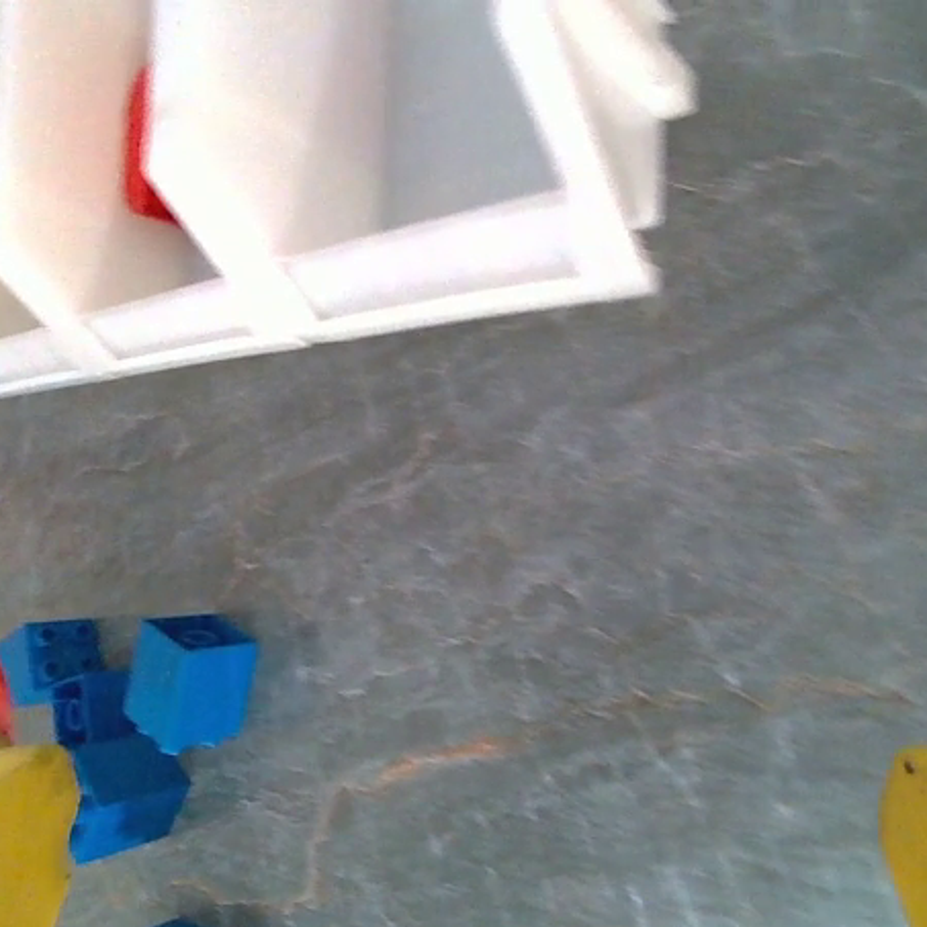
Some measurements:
For the longest reach from an image edge to the blue lego at column 134, row 786, should the arm enter from the left or right edge?
right
On which side should I place a label so it sits over the blue lego at column 134, row 786, right or left?
left
